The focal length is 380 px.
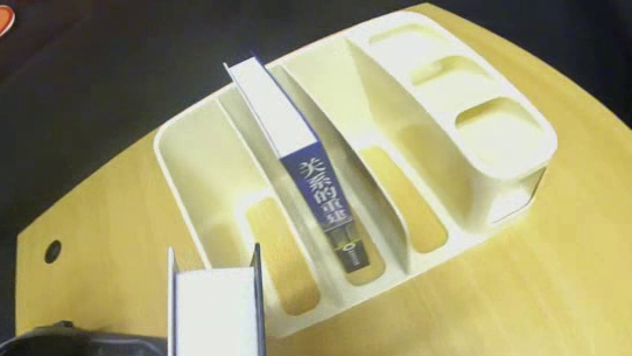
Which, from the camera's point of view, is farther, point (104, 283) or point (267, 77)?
point (104, 283)

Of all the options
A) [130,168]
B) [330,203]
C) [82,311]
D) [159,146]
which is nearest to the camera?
[330,203]

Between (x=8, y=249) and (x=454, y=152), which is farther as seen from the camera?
(x=8, y=249)

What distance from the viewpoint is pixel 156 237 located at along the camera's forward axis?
21.87 inches

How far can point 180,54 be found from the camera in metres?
0.60

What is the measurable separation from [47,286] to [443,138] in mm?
756

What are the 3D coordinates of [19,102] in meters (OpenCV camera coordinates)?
(-0.479, -0.193, 0.492)

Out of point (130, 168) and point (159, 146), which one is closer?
point (159, 146)

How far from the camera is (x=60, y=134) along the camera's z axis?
1.946ft

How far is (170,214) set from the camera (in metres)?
0.58

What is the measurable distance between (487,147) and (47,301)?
787 millimetres

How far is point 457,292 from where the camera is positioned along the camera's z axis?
36.9 cm

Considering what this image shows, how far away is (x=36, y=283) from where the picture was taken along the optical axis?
1.966 ft

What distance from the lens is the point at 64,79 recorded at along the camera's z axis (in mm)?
521

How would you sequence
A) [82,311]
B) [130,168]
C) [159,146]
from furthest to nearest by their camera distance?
1. [130,168]
2. [82,311]
3. [159,146]

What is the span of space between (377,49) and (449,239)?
0.25m

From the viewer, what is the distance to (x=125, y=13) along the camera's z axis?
481 mm

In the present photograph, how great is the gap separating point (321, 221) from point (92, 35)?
483 mm

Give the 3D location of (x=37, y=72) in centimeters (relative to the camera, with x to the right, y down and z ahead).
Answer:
(-42.0, -23.7, 47.5)

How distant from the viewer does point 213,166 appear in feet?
1.51

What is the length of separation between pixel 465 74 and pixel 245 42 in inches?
16.37

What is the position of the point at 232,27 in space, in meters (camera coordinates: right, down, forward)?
(-0.120, -0.310, 0.608)

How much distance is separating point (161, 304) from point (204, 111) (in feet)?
1.04
